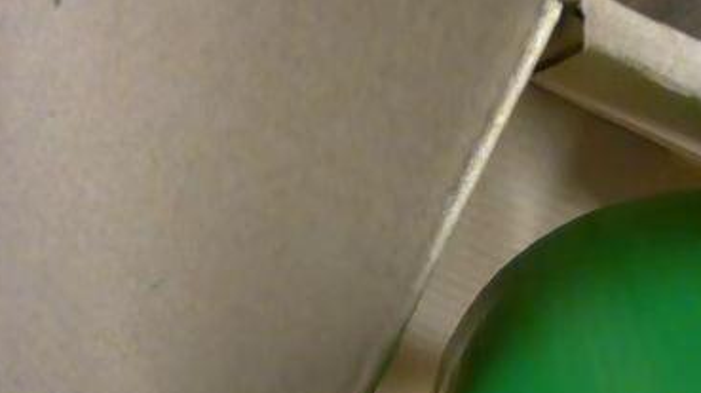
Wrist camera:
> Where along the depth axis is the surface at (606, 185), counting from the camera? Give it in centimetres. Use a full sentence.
Relative to the camera, the surface at (606, 185) sits at a depth of 15.0 cm.
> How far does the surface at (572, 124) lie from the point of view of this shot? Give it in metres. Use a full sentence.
The surface at (572, 124) appears at a camera distance of 0.149 m.
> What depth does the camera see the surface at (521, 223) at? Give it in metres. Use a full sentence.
Relative to the camera, the surface at (521, 223) sits at a depth of 0.157 m.
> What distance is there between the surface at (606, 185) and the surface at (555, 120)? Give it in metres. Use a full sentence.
A straight line from the surface at (606, 185) to the surface at (555, 120) would be 0.021 m long.
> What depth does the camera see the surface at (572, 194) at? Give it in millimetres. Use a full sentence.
Along the camera's viewing axis, the surface at (572, 194) is 153 mm out.
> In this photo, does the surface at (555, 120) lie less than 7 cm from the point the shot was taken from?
no
